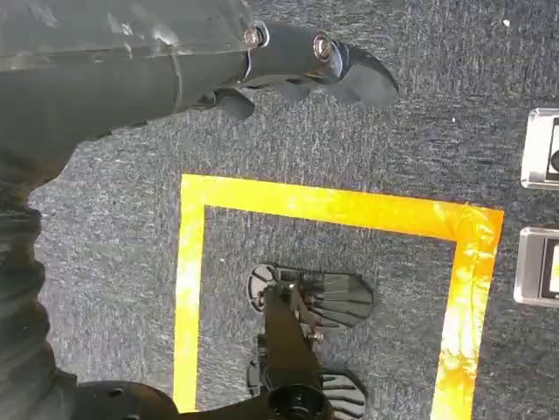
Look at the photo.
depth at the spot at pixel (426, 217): 564 millimeters
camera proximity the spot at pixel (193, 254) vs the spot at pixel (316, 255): the spot at pixel (316, 255)
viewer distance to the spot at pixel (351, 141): 603 millimeters
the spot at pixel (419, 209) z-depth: 567 millimeters
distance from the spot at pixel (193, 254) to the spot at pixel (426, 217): 465 millimeters
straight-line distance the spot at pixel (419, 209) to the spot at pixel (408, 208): 17 millimeters
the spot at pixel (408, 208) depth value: 574 millimeters
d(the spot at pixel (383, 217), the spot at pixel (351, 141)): 134 millimeters
